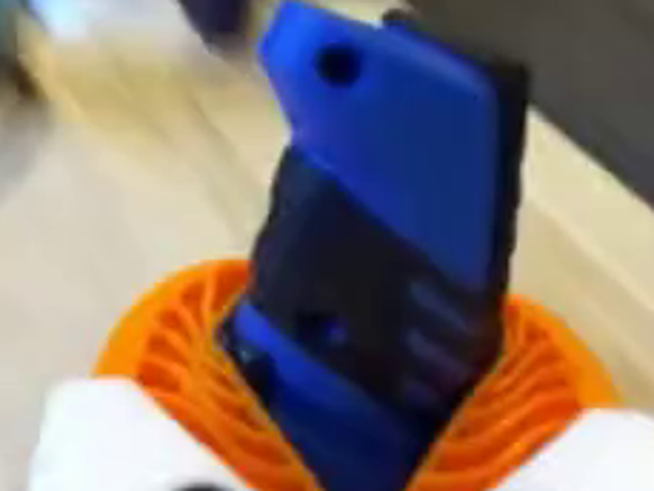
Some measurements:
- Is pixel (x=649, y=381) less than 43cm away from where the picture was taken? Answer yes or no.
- no
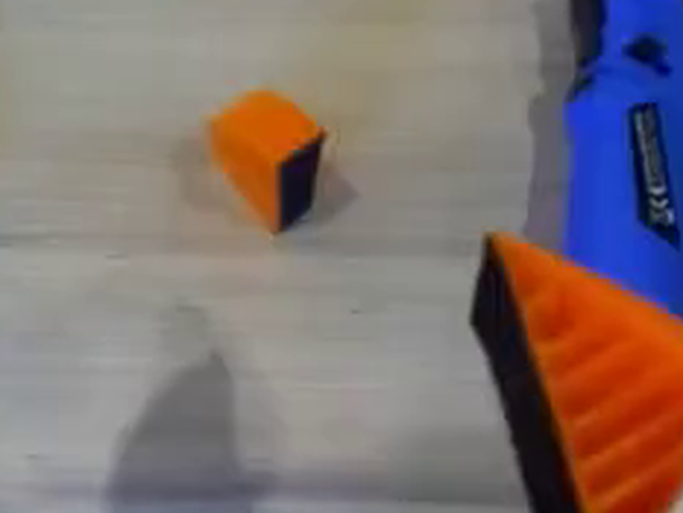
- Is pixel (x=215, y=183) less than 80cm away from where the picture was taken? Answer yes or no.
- yes
